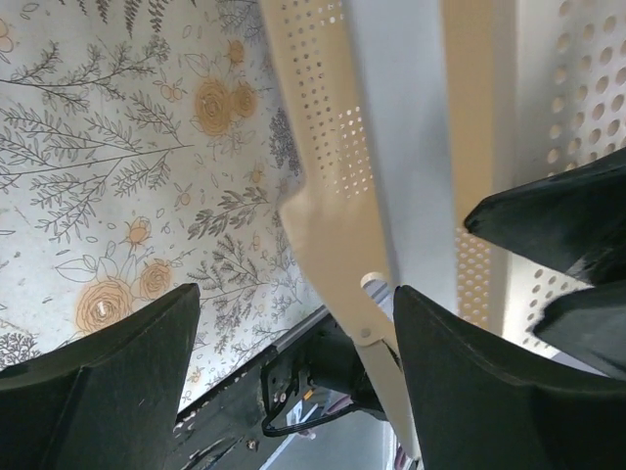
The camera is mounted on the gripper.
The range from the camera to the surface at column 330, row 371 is 47.1 centimeters.
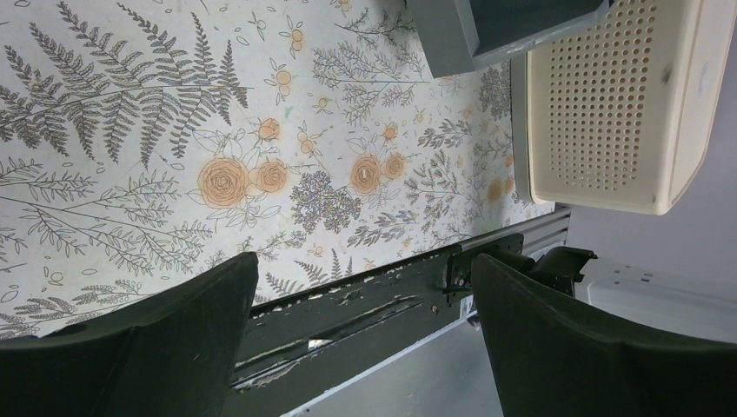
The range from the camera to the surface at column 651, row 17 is 40.3 centimeters.
